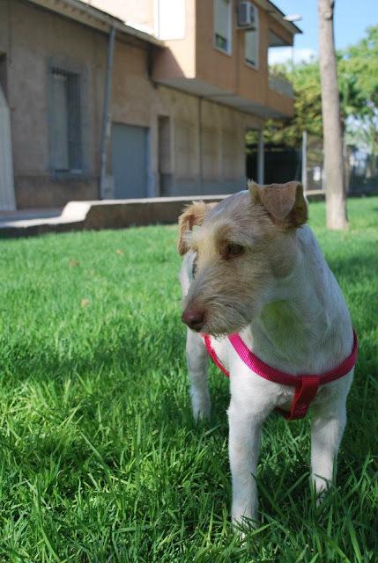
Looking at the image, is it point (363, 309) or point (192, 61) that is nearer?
point (363, 309)

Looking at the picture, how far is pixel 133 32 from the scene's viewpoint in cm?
1616

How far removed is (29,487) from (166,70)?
17491 mm

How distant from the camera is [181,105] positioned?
20938 millimetres

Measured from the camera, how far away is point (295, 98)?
33.5 meters

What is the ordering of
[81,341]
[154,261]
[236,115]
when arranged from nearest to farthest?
[81,341] → [154,261] → [236,115]

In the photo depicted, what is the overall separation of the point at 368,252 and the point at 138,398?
5.60 metres

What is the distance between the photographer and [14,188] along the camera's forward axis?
527 inches

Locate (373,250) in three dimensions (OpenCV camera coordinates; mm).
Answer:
(2417, -411, 8133)

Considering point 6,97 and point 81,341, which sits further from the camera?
point 6,97

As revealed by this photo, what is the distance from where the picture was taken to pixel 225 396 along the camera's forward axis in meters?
3.13

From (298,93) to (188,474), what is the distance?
34000mm

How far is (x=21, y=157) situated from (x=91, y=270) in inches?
310

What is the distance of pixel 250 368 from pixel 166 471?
1.73ft

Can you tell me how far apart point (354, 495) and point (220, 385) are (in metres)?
1.16

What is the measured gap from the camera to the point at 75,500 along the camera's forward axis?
214cm

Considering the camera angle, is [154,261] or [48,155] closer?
[154,261]

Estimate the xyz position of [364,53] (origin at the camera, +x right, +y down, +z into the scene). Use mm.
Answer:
(12576, -16399, 44438)

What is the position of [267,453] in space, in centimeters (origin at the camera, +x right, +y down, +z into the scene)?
(31, 68, 246)

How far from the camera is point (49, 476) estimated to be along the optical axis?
221cm

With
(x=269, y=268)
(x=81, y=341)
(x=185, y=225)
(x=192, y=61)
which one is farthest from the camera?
(x=192, y=61)

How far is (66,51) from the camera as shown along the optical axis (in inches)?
584

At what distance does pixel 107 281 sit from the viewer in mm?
5914
